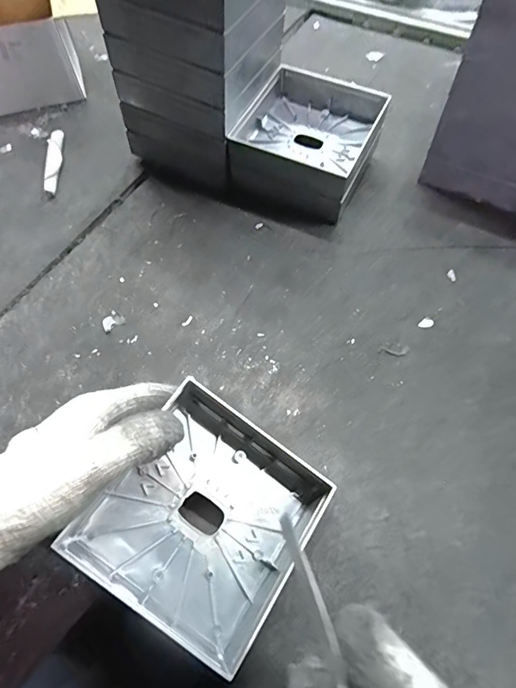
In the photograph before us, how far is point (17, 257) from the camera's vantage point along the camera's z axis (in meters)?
0.46

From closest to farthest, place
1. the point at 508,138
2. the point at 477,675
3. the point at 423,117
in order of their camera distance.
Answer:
the point at 477,675 → the point at 508,138 → the point at 423,117

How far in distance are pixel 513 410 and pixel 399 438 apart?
10.6cm

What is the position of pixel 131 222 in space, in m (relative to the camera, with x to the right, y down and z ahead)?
(-0.143, -0.138, 0.485)

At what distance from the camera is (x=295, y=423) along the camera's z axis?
0.36 m

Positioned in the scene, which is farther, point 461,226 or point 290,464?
point 461,226

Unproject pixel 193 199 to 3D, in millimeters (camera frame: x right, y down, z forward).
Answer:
(-75, -167, 496)

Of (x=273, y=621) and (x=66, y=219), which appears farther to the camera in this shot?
(x=66, y=219)

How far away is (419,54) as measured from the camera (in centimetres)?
63.1

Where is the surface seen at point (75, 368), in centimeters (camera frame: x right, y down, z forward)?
(-16.8, 2.3, 39.5)

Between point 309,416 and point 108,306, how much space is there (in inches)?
8.87

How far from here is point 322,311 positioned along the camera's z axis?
1.380ft

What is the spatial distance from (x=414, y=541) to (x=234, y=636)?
0.14m

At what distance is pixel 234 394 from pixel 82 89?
0.50 metres

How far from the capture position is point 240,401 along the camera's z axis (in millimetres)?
374

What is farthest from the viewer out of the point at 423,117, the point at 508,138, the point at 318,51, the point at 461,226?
the point at 318,51

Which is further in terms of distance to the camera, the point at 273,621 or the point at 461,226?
the point at 461,226

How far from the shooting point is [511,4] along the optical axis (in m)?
0.35

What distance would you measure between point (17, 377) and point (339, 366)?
0.964 ft

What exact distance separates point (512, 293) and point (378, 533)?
0.889ft

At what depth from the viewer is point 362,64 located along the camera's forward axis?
24.68 inches

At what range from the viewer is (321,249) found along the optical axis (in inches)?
18.07

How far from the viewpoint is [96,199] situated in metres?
0.50
